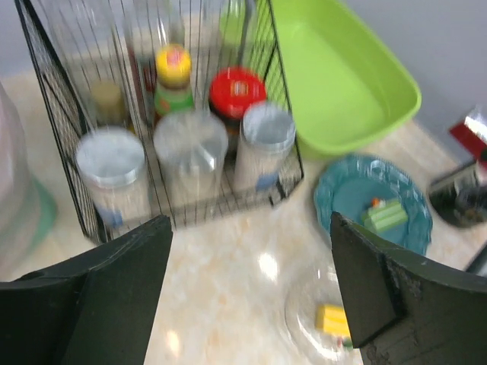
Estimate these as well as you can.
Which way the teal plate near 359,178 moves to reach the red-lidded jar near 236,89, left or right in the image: left.
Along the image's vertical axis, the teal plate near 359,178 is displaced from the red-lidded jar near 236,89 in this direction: down.
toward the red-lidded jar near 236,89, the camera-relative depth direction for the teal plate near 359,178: closer
